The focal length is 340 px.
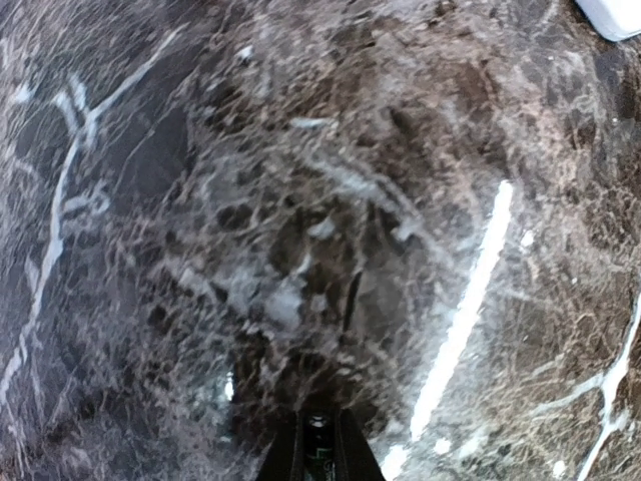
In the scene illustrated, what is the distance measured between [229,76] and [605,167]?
0.133m

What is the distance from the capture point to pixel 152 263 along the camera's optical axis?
9.6cm

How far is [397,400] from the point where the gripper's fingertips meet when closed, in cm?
2.4

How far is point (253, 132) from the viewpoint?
95 mm

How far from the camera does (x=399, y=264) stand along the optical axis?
0.308 ft

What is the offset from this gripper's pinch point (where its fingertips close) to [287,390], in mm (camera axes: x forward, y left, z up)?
(3, 10, 10)

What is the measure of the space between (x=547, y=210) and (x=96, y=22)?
0.176m

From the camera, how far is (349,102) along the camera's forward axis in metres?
0.094

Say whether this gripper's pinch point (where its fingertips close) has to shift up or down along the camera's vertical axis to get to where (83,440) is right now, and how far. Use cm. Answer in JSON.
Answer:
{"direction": "down", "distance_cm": 2.4}

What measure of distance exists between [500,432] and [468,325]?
45 millimetres

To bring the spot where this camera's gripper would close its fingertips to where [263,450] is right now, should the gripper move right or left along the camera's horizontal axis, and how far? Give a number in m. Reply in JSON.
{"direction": "left", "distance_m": 0.018}

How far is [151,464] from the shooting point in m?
0.098

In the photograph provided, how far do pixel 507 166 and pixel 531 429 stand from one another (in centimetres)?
9.2

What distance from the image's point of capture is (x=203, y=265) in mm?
96

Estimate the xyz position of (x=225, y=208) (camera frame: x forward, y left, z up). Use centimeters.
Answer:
(9.5, 2.4, 0.9)

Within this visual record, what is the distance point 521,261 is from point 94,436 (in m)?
0.163

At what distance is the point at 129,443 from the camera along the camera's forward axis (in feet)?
0.321

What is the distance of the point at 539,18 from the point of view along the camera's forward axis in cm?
9.0

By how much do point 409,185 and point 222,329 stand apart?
6.7 centimetres

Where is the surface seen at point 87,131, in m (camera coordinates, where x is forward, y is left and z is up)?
(0.097, 0.077, 0.038)

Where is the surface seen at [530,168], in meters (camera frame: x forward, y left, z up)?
(0.092, -0.069, 0.023)

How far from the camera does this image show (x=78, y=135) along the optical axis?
97 millimetres
